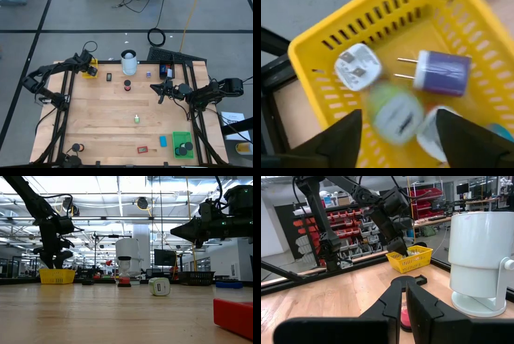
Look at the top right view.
closest to fingertips between the green-and-white charger located at (395, 115) and the purple plug located at (443, 72) ... the green-and-white charger
the white plug located at (358, 67) forward distance from tips along the gripper's pointing direction ... 0.020 m
the white plug located at (358, 67) lateral position vs fingertips ... left 0.025 m
